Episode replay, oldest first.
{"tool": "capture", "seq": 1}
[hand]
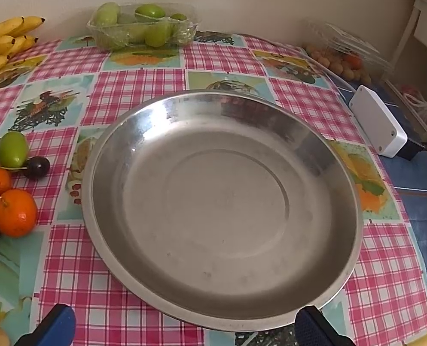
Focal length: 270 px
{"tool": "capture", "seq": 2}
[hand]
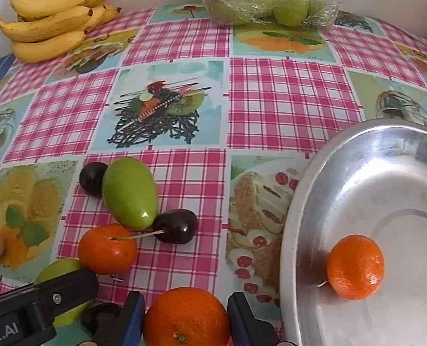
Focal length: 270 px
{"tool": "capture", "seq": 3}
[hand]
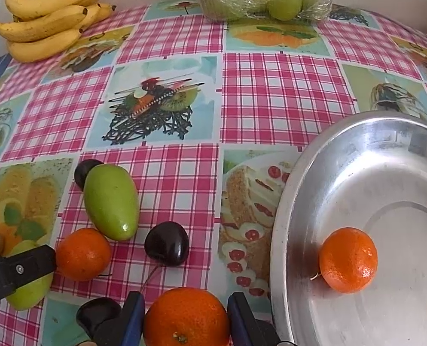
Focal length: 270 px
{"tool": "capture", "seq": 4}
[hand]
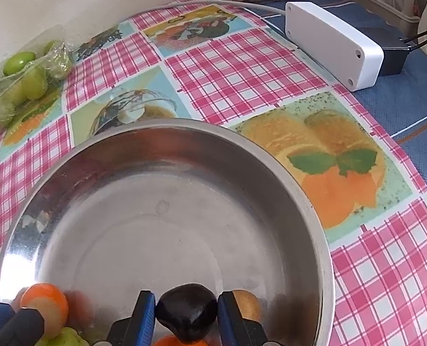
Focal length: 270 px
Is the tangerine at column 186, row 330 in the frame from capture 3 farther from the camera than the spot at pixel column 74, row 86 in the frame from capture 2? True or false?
false
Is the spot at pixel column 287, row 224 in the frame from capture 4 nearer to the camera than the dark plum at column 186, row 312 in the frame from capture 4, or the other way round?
dark plum at column 186, row 312 in the frame from capture 4
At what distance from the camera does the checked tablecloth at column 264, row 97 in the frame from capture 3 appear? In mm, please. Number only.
225
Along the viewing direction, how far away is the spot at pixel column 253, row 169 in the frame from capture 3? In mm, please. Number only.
188
